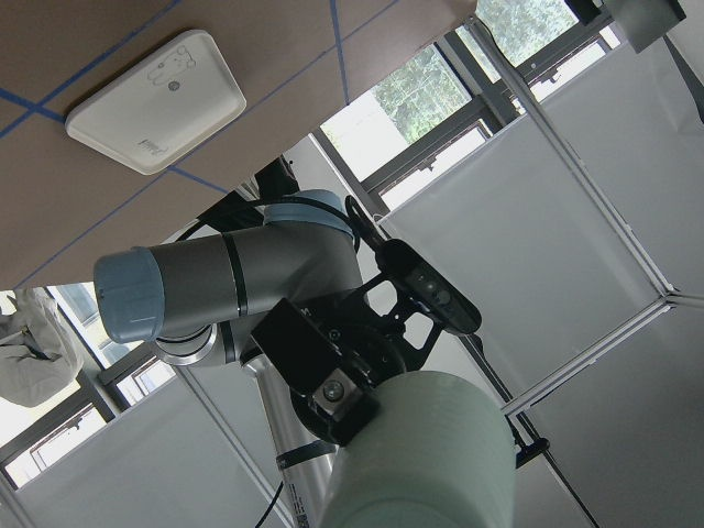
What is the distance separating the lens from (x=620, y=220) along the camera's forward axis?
4.328 feet

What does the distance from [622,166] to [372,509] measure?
109.52 inches

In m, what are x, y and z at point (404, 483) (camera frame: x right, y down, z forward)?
(0.019, 0.078, 0.182)

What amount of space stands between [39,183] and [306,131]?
711 mm

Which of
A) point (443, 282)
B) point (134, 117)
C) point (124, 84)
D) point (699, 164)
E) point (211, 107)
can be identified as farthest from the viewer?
point (699, 164)

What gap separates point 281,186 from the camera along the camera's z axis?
2.083 m

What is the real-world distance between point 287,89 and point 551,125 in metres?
0.719

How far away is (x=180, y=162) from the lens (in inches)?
38.64

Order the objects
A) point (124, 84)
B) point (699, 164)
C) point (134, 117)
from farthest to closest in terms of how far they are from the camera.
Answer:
point (699, 164), point (134, 117), point (124, 84)

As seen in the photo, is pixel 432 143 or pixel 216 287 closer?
pixel 216 287

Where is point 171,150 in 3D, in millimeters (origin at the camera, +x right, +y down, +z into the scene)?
(-317, -203, 894)

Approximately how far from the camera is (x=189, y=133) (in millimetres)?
881

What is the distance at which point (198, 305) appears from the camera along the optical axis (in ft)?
1.334

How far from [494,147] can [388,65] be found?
144.4 cm

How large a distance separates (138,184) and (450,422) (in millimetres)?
881

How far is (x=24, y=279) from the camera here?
3.317ft

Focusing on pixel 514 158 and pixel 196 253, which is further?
pixel 514 158

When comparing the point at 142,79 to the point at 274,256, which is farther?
the point at 142,79

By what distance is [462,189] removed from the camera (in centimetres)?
258.3

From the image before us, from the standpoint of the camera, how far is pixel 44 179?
2.395 feet

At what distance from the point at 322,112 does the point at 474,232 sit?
4.983 feet

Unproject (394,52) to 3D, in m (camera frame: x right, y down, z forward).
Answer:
(0.099, -0.501, 1.195)

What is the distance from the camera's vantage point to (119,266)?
0.389 m
